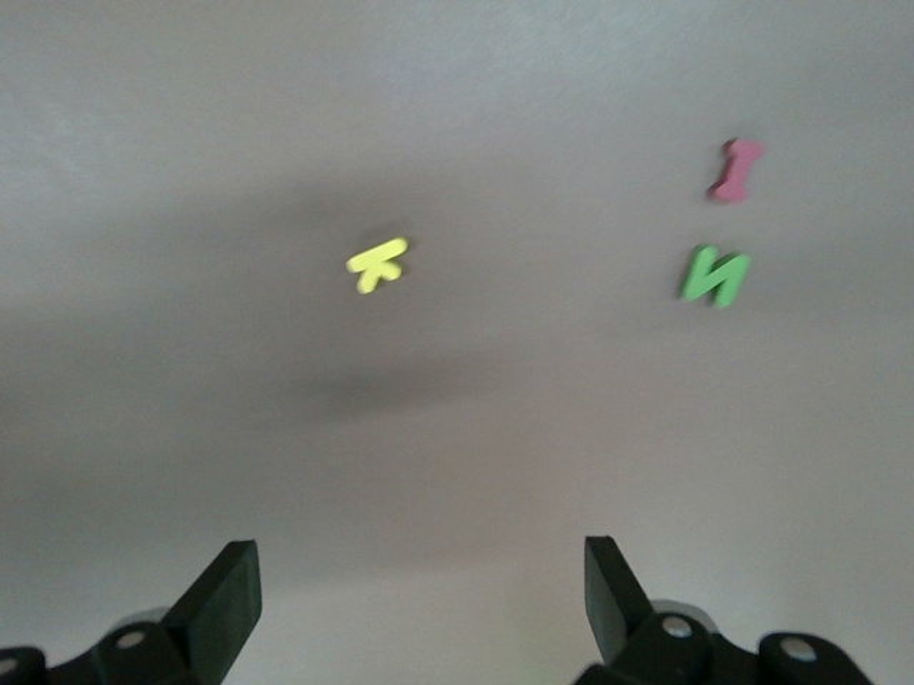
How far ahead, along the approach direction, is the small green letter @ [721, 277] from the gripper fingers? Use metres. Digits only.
0.161

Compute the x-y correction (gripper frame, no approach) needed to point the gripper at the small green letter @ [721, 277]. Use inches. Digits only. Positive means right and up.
6.4, 3.2

